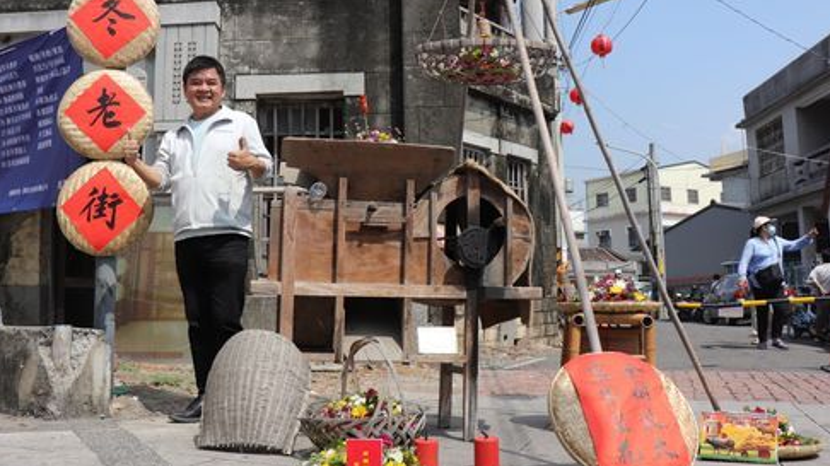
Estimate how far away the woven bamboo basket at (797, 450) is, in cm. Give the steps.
Edge pixels: (778, 454), (822, 448)
True span ~ 25.0 cm
Span in the image = sqrt((822 - 778)**2 + (454 - 448)**2) = 44 px
Focal length ~ 790 px
Distance from the camera = focal length * true span / span in the image = 790 * 25.0 / 44 = 448.9 cm
